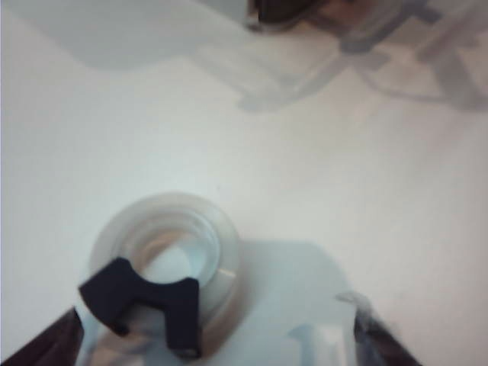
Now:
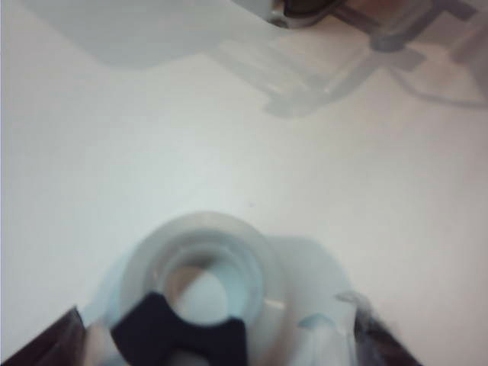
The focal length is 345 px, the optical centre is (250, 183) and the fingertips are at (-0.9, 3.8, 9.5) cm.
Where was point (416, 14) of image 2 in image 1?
[385, 18]
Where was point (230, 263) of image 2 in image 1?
[194, 237]
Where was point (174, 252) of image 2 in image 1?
[144, 226]
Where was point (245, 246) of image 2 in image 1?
[206, 221]
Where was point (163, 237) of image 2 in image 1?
[132, 212]
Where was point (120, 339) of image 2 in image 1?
[87, 296]
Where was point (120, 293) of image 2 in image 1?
[90, 260]
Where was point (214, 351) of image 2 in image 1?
[170, 304]
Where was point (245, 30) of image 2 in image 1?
[223, 36]
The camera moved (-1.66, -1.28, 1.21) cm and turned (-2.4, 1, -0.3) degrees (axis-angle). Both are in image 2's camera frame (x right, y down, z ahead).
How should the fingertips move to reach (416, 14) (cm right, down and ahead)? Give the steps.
Match in image 1: (385, 18)
Lens distortion: small
Corrected for the turn = (385, 18) rotated by (2.4, -1, 0.3) degrees = (382, 2)
Parallax in x = 382 - 416 = -34 px
Pixels from centre = 382 - 250 = 132 px
Depth = (focal length * move right - pixels from centre * move ahead) / parallax = (345 * (-1.66) - 132 * 1.21) / (-34) = (-572.7 - 159.72) / (-34) = -732.42 / (-34) = 21.5 cm
Right of the camera = (x - centre x) * depth / focal length = (416 - 250) * 21.5 / 345 = 10.3 cm
Down from the camera = (y - centre y) * depth / focal length = (14 - 183) * 21.5 / 345 = -10.5 cm
From the fingertips = (right, down, depth) - fingertips = (10.3, -10.5, 21.5) - (-0.9, 3.8, 9.5) = (11.2, -14.3, 12.0) cm
Would the fingertips close on that exact spot? no
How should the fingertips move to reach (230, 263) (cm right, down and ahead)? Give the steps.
Match in image 1: (194, 237)
Lens distortion: small
Corrected for the turn = (194, 237) rotated by (2.4, -1, 0.3) degrees = (188, 222)
Parallax in x = 188 - 230 = -42 px
Pixels from centre = 188 - 250 = -62 px
Depth = (focal length * move right - pixels from centre * move ahead) / parallax = (345 * (-1.66) - (-62) * 1.21) / (-42) = (-572.7 - (-75.02)) / (-42) = -497.68 / (-42) = 11.8 cm
Right of the camera = (x - centre x) * depth / focal length = (230 - 250) * 11.8 / 345 = -0.7 cm
Down from the camera = (y - centre y) * depth / focal length = (263 - 183) * 11.8 / 345 = 2.7 cm
From the fingertips = (right, down, depth) - fingertips = (-0.7, 2.7, 11.8) - (-0.9, 3.8, 9.5) = (0.2, -1.1, 2.3) cm
Would the fingertips close on that exact spot? no
